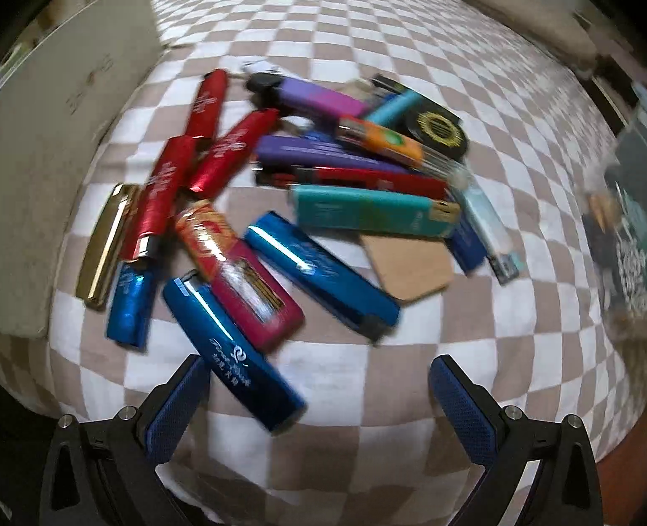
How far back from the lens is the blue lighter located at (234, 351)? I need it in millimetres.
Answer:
Maybe 98 mm.
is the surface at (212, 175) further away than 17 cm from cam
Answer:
No.
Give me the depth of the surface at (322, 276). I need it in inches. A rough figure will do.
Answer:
Approximately 5 in.
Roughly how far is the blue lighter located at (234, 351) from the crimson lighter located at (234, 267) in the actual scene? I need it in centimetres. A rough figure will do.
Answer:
~4 cm
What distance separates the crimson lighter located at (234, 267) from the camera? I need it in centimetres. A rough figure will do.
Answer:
About 11 cm from the camera.
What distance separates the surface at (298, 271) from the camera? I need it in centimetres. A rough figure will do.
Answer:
12 cm, roughly.
